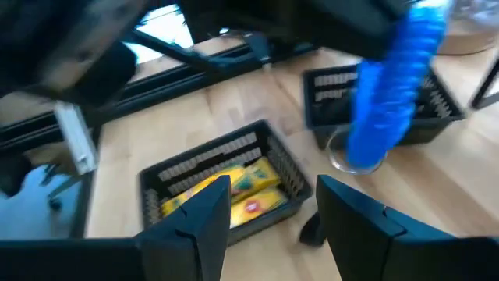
I'd like the distance from the camera to the black basket at (282, 169). Give it in m. Number only. 0.276
Is the black basket at (282, 169) to the gripper's left or to its right? right
